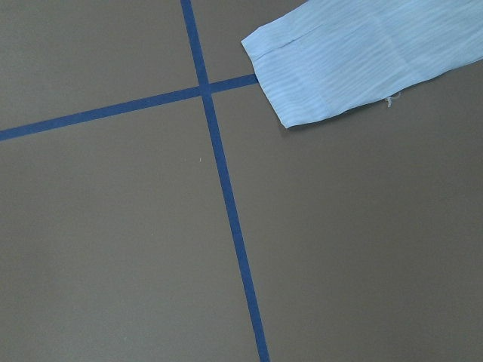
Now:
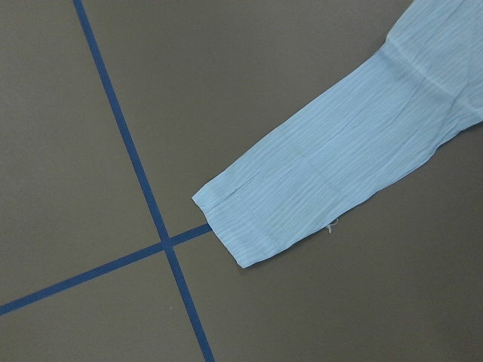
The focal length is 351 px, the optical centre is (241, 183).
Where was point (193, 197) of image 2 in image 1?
[243, 41]
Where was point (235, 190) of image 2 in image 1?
[292, 40]
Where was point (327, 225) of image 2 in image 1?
[387, 98]
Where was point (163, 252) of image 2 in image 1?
[199, 98]
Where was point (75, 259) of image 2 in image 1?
[101, 89]
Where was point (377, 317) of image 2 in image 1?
[421, 205]
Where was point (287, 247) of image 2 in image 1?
[340, 113]
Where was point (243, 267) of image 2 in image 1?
[286, 127]
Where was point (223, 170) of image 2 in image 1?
[282, 16]
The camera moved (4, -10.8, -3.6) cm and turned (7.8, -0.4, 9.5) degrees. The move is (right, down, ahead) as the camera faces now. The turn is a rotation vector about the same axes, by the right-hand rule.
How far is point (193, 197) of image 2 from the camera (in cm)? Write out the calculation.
Match in image 1: (243, 41)
Lens distortion: small
With the camera's turn undone = (243, 41) rotated by (-7.8, 0.4, -9.5) degrees = (227, 95)
Parallax in y = 95 - 197 = -102 px
Pixels from centre = 95 - 183 = -88 px
Depth = (focal length * move down - pixels from centre * move ahead) / parallax = (351 * (-10.8) - (-88) * (-3.6)) / (-102) = (-3790.8 - 316.8) / (-102) = -4107.6 / (-102) = 40.3 cm
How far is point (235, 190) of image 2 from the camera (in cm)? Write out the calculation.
Match in image 1: (292, 40)
Lens distortion: small
With the camera's turn undone = (292, 40) rotated by (-7.8, 0.4, -9.5) degrees = (273, 87)
Parallax in y = 87 - 190 = -103 px
Pixels from centre = 87 - 183 = -96 px
Depth = (focal length * move down - pixels from centre * move ahead) / parallax = (351 * (-10.8) - (-96) * (-3.6)) / (-103) = (-3790.8 - 345.6) / (-103) = -4136.4 / (-103) = 40.2 cm
